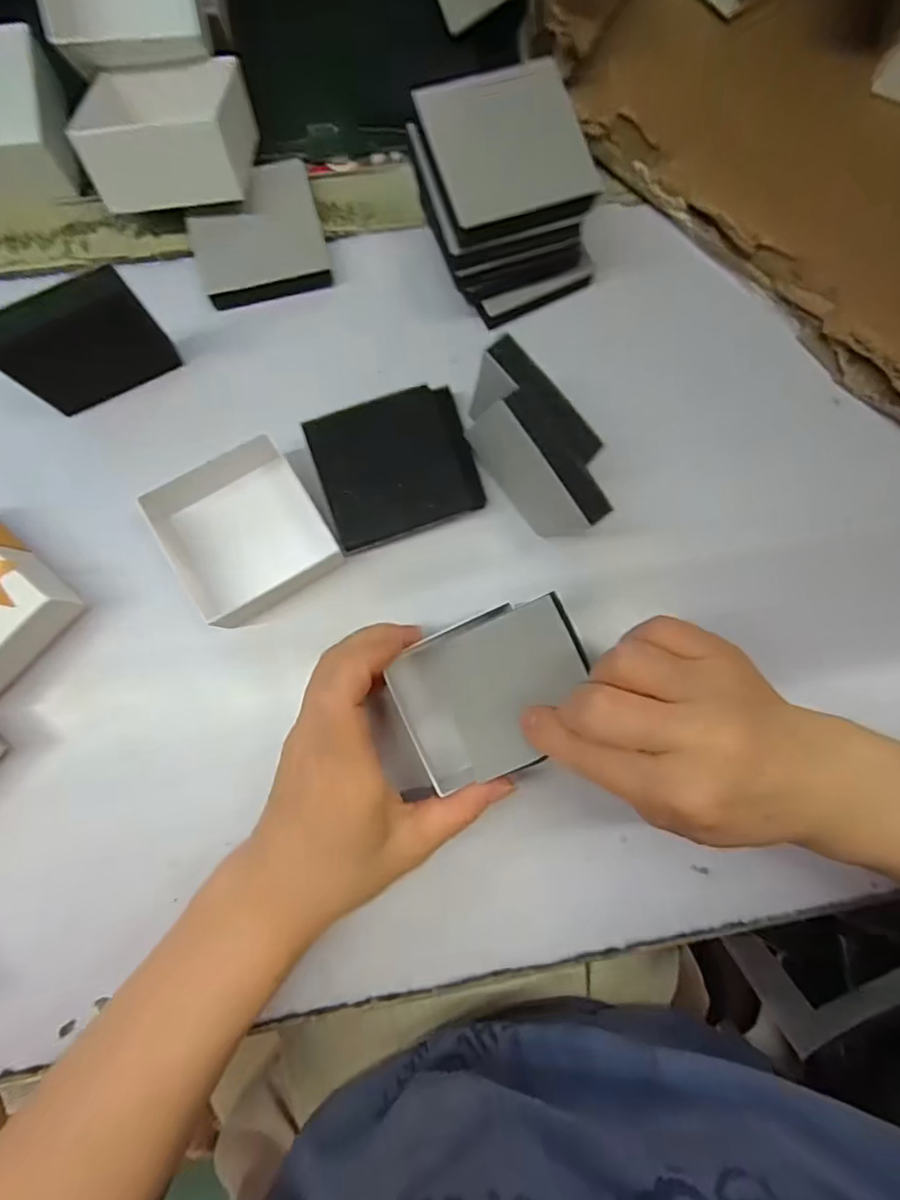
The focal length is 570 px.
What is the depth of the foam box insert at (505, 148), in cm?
24.7
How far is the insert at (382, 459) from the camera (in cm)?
28.5
